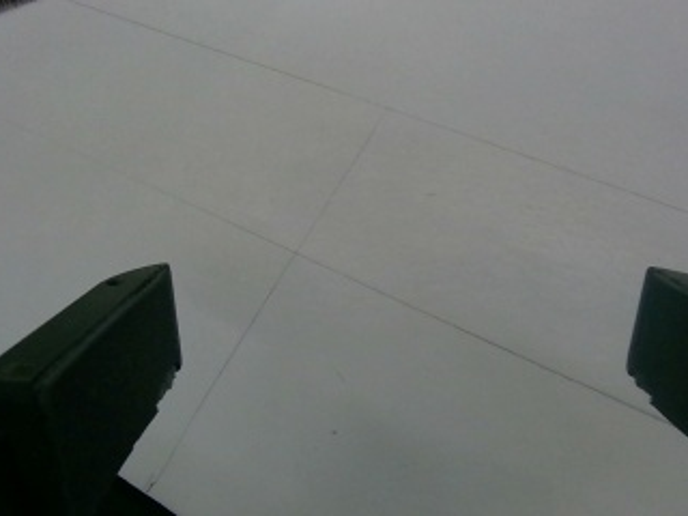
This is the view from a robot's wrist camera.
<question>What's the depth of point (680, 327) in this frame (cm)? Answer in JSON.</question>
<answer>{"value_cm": 8}</answer>
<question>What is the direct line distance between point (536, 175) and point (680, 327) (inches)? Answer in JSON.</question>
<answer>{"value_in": 6}</answer>
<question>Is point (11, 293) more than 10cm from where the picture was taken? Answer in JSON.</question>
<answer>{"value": true}</answer>
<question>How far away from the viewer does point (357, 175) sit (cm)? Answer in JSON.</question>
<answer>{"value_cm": 23}</answer>
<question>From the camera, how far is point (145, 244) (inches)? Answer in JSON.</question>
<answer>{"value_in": 9}</answer>
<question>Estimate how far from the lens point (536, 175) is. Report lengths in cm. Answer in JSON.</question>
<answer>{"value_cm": 22}</answer>
